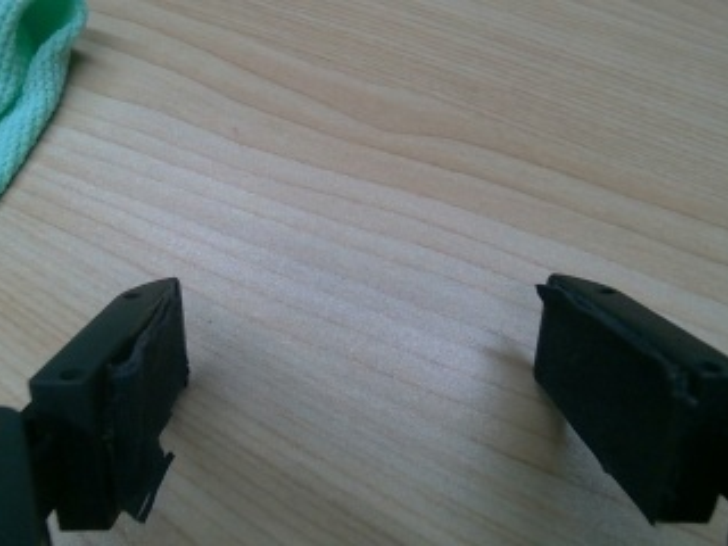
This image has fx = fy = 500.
**Determine whether the point at (310, 153) is positioned at a distance of less than 6.3 centimeters from the camera.**
no

**camera to the point at (510, 30) distance pls**
about 16.4 centimeters

**Please tell me whether the point at (7, 48) or the point at (137, 62) is farther from the camera.**
the point at (137, 62)

**Is the distance from the camera to the point at (21, 94) greater than the distance to the point at (287, 494)?**
yes

**Distance of the point at (32, 121) from the lens?**
about 12.6 centimeters

